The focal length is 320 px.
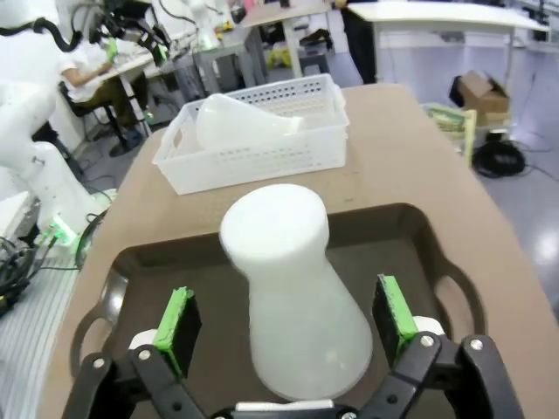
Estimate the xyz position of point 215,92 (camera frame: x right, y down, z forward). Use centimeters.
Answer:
(-47.7, -91.8, 214.5)

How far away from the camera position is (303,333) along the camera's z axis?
0.178 m

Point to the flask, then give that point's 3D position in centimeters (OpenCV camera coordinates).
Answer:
(293, 288), at (0.6, 3.5, 15.2)

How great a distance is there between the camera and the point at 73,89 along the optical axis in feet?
6.702

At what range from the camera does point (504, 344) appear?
223 mm

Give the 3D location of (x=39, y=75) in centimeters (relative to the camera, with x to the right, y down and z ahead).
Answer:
(-229.4, -135.7, 214.5)

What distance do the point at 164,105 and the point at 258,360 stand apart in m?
3.121

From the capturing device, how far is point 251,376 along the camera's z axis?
0.863ft

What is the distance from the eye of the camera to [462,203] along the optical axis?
353 mm

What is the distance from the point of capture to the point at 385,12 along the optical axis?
139.8 cm

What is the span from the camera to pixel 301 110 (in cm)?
58.3

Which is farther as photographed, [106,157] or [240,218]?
[106,157]

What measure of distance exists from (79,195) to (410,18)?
5.357ft

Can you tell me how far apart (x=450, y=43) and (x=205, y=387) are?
500.9cm

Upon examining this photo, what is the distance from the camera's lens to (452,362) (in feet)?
0.268

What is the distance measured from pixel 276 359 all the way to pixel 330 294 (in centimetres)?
6.7

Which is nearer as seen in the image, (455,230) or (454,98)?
(455,230)

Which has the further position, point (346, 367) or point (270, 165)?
point (270, 165)
